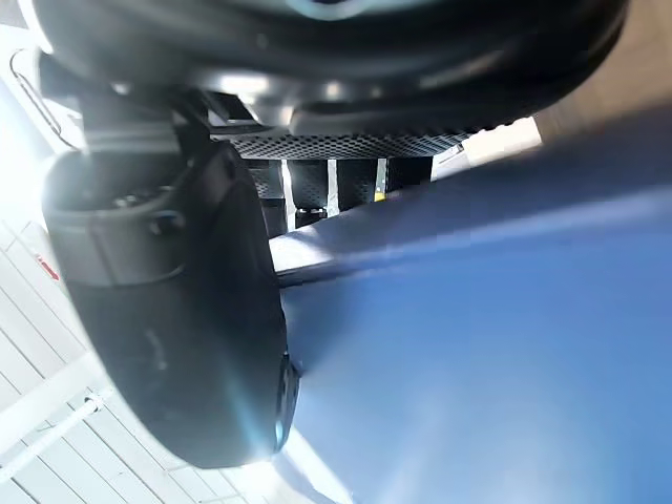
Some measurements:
Question: Find the depth of the spot at pixel [382, 316]. In cm, please. Round it. Just the number.
Answer: 7

Question: how far away is the spot at pixel [264, 391] from the camera in this shot
In cm, please. Round it. Just the number.
Answer: 7

Question: What's the camera's distance to the spot at pixel [365, 86] in cm? Round it. Just the number.
Answer: 5

Question: Does the spot at pixel [171, 438] sit beyond the 4 centimeters mark from the camera?
Answer: yes

Question: What depth does the camera see the spot at pixel [338, 122] at in cm? Round it. Just the number.
Answer: 6

